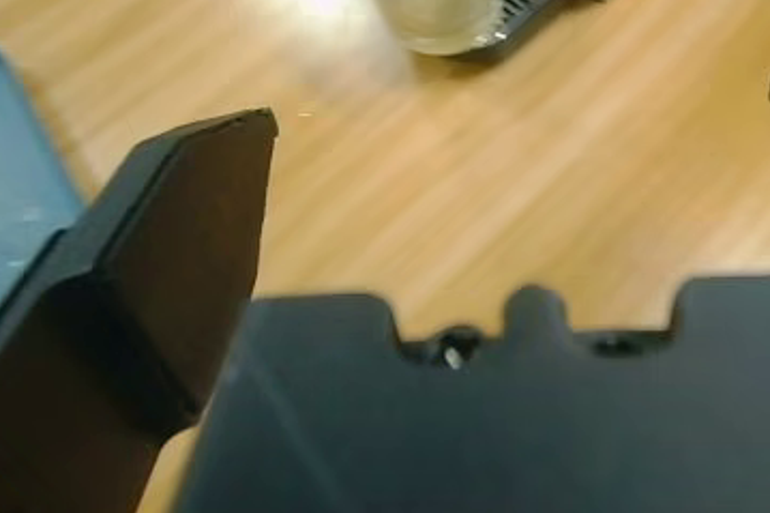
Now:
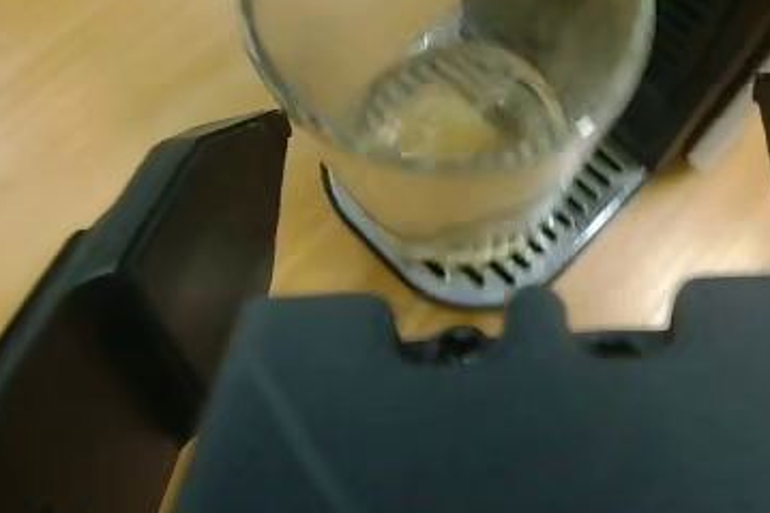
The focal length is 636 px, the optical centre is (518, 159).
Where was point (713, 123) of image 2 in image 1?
out of view
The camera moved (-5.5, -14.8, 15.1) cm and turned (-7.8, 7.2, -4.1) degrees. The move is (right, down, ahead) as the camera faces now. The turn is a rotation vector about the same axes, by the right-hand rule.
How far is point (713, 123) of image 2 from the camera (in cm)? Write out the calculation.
In image 1: out of view, so can't triangulate
Depth ≈ 18.2 cm
